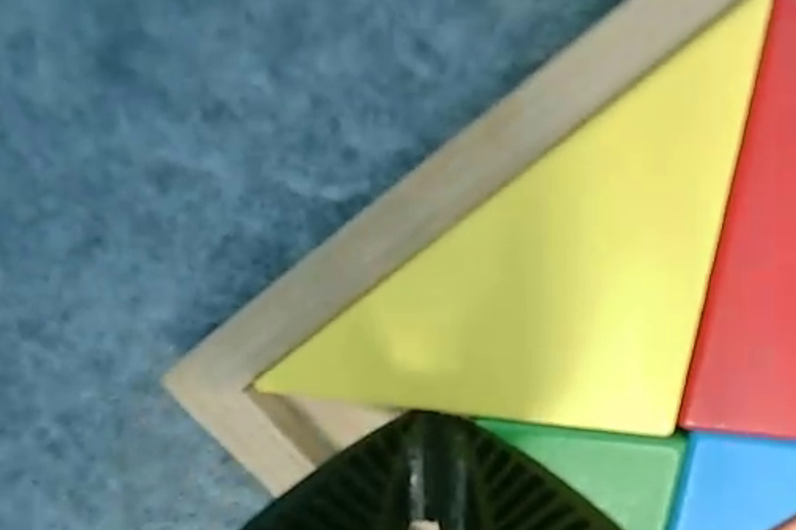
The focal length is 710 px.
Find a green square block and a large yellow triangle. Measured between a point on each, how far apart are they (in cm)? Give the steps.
Green square block: pixel (623, 472), depth ~ 11.9 cm
Large yellow triangle: pixel (551, 310), depth ~ 11.1 cm
Difference in the image plane ~ 3.0 cm
Depth difference = 11.9 - 11.1 = 0.8 cm
Distance = sqrt(difference in the image plane**2 + depth difference**2) = sqrt(3.0**2 + 0.8**2) = 3.1 cm
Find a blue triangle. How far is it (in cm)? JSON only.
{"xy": [743, 485], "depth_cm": 12.0}
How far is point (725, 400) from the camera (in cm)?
11.5
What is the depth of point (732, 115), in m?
0.101
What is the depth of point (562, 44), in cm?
10.8
